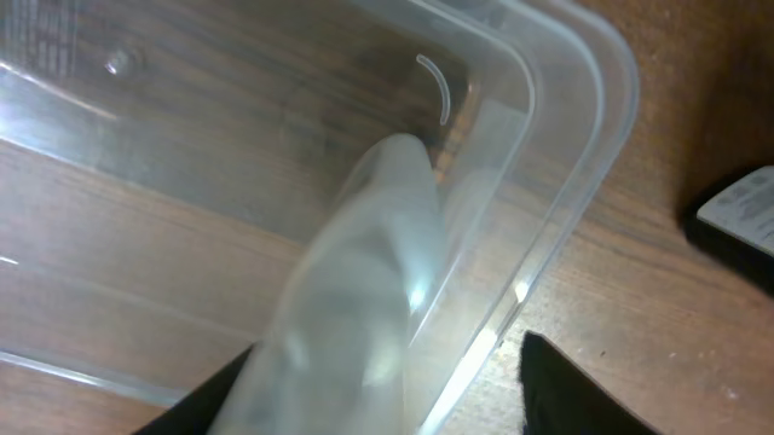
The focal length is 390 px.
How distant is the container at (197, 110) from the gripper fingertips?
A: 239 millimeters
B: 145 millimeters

B

